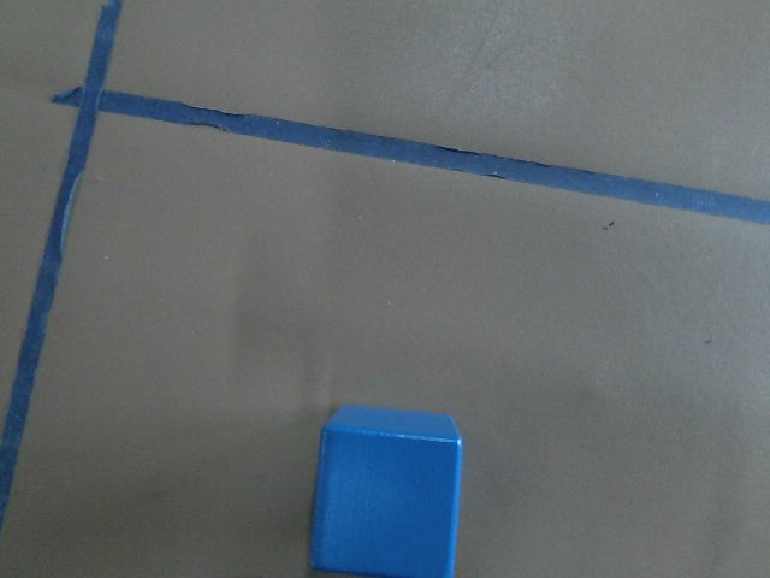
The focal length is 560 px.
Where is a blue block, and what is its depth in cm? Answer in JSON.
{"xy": [389, 463], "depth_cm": 19.1}
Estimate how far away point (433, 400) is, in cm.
24.3
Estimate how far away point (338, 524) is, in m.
0.190
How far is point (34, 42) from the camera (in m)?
0.258
